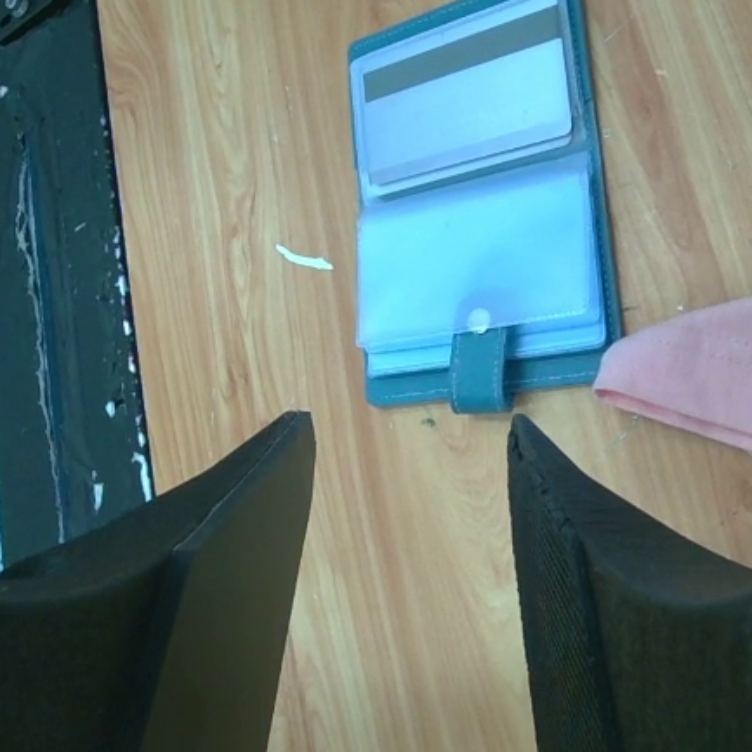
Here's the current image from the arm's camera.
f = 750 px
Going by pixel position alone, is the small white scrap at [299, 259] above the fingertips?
Yes
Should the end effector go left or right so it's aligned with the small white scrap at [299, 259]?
Left
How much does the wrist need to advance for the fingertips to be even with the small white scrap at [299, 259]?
0.158 m
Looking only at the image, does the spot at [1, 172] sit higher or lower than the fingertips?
Higher
